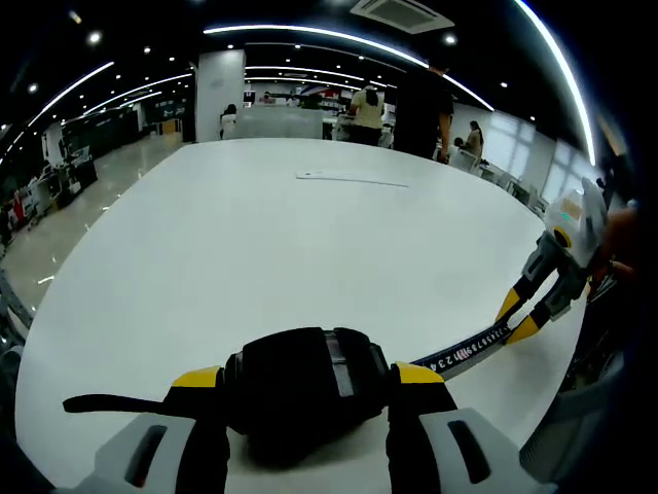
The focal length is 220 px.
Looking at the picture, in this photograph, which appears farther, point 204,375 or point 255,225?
point 255,225

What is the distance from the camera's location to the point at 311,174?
493 millimetres

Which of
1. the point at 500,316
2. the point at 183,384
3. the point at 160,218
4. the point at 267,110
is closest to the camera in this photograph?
the point at 183,384

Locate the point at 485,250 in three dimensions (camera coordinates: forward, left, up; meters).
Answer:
(0.338, -0.329, 0.020)

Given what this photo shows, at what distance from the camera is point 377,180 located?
0.530 metres

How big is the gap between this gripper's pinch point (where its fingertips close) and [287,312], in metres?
0.085

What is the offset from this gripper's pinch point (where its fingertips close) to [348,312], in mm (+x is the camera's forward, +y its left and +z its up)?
(86, -24, 10)

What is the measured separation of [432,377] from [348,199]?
0.366 m

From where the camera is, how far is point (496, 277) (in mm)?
277

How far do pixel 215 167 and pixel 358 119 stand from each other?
286.5 cm

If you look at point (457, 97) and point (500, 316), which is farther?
point (457, 97)

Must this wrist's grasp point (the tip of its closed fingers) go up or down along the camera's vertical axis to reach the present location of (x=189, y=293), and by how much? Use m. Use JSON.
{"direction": "up", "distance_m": 0.025}

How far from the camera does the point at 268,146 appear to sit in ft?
2.365

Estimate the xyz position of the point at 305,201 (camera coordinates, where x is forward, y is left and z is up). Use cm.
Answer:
(37.4, 2.2, 10.4)

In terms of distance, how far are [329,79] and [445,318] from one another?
287.52 inches

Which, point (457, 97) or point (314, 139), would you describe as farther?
point (457, 97)

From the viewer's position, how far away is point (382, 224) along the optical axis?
1.121 ft

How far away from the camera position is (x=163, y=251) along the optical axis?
231mm

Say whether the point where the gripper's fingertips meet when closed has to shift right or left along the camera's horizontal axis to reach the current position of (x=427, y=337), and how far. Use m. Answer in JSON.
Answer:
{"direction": "right", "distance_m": 0.102}

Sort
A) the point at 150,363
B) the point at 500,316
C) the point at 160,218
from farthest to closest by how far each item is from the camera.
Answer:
the point at 160,218 > the point at 500,316 > the point at 150,363

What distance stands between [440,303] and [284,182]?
37.0 cm

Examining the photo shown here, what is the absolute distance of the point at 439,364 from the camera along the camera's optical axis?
0.502 ft

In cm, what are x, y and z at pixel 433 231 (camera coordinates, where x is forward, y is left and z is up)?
(35.7, -20.9, 5.4)

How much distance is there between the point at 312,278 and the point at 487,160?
257.17 inches

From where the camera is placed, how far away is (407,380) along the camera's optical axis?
0.081 m

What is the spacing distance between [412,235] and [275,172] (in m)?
0.342

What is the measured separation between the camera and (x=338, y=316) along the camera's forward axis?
197 millimetres
